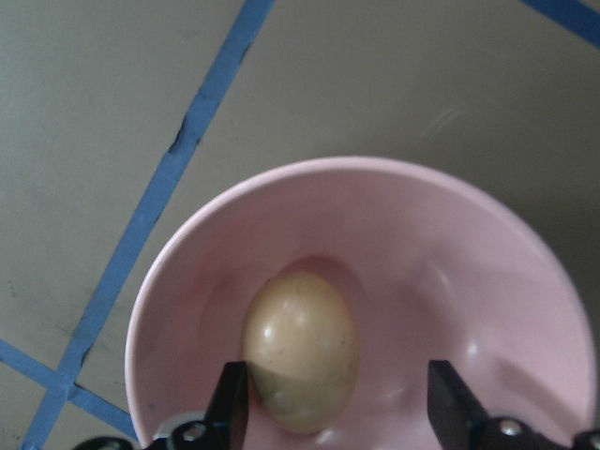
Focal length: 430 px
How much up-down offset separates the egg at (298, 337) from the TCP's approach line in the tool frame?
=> 2.2 cm up
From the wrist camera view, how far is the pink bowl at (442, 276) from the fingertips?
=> Roughly 5.5 cm
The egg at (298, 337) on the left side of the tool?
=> Yes
